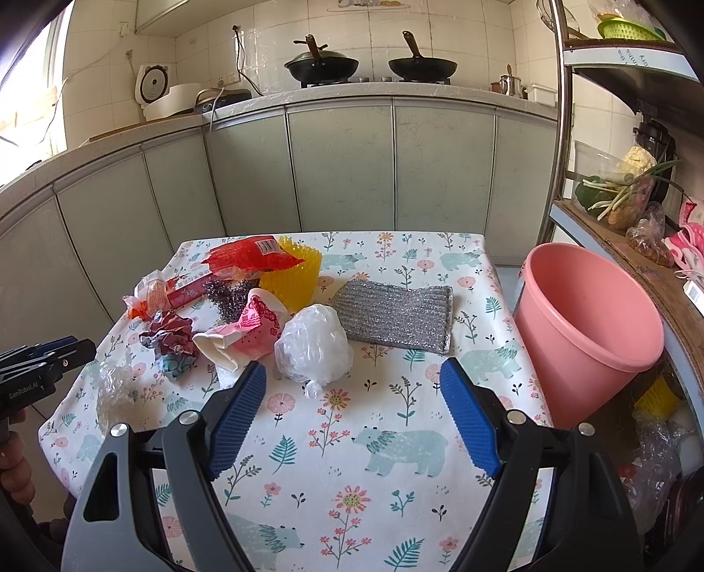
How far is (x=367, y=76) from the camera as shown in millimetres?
1133

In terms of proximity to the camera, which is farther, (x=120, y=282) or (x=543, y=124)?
(x=543, y=124)

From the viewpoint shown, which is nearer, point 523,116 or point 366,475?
point 366,475

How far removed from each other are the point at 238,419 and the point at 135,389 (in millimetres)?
229

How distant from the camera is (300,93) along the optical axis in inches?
30.58

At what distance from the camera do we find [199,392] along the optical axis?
206 mm

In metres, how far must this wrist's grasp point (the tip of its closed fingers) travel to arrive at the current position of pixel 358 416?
0.09

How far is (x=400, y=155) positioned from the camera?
0.91 m

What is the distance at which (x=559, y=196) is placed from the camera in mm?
479

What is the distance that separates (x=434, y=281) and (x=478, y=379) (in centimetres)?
14.5

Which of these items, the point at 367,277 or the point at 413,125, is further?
the point at 413,125

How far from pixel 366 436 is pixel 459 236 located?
0.32m

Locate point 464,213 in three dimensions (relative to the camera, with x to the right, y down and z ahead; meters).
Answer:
(0.457, -0.317, 1.015)

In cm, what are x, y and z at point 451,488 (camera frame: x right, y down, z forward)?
(6.5, 13.0, 13.4)

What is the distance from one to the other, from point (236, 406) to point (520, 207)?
1.22m

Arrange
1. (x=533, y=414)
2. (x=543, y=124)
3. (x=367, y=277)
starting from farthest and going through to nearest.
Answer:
(x=543, y=124) → (x=367, y=277) → (x=533, y=414)

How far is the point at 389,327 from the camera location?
0.836ft

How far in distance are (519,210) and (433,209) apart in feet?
1.28

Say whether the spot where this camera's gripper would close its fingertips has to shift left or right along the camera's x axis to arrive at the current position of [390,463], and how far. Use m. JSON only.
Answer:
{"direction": "right", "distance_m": 0.025}

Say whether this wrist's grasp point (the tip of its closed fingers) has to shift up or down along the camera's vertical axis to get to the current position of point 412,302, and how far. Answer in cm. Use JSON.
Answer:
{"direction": "up", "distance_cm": 2.5}

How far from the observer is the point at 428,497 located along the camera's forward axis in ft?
0.43

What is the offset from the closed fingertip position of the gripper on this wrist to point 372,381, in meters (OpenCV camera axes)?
(0.015, 0.039, 0.087)

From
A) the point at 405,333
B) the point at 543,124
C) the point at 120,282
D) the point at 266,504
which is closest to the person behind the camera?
the point at 266,504

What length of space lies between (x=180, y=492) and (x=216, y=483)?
147 millimetres

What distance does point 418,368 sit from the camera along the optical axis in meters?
0.22

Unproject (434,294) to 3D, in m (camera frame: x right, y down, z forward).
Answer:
(0.086, 0.004, 0.279)

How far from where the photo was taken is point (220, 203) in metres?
1.07
